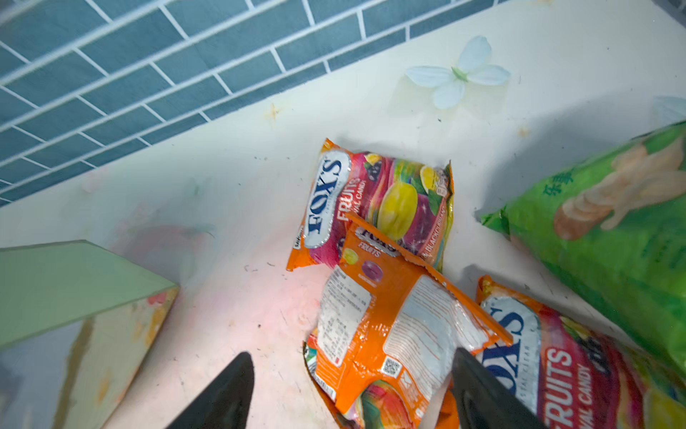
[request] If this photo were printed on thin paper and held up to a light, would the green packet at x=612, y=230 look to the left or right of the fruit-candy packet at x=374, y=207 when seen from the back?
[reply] left
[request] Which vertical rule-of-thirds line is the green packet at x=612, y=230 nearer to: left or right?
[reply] right
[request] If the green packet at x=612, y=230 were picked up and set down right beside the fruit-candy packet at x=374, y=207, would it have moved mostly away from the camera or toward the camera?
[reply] away from the camera
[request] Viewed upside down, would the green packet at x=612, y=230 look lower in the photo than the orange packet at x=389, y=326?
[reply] yes
